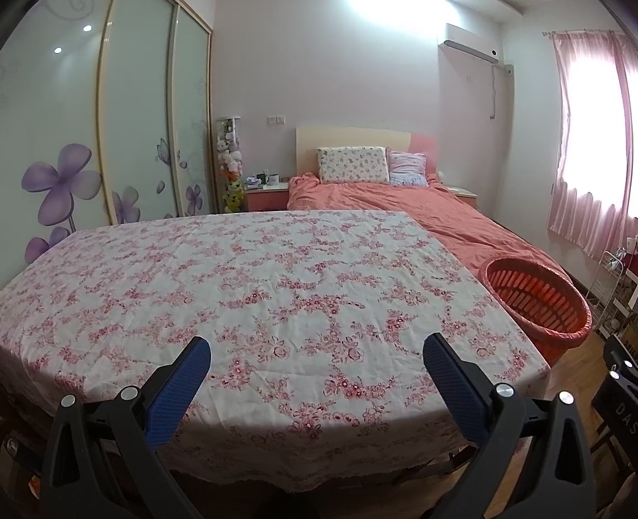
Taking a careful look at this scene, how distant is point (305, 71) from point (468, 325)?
2708 millimetres

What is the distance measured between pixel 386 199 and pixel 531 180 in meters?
2.000

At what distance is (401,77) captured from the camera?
2.146 m

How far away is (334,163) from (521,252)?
177.3cm

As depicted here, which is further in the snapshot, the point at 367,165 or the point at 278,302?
the point at 367,165

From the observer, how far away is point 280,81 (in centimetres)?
212.6

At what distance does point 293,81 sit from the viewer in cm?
213.9

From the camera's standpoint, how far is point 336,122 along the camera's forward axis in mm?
2362

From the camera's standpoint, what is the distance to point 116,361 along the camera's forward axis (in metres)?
0.212

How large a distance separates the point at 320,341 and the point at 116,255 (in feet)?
1.674

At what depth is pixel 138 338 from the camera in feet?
0.822

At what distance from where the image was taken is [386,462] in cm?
21.5

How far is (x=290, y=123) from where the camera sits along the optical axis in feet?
7.674

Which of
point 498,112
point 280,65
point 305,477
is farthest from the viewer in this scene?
point 498,112

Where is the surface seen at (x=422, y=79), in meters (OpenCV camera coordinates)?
(1.135, -1.983, 2.151)

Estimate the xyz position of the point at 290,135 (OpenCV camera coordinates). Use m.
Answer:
(-0.291, -1.262, 2.395)

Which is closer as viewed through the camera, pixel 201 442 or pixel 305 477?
pixel 201 442

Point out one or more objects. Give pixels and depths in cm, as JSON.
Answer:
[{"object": "floral pink-and-white cloth", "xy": [244, 293], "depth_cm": 34.7}]
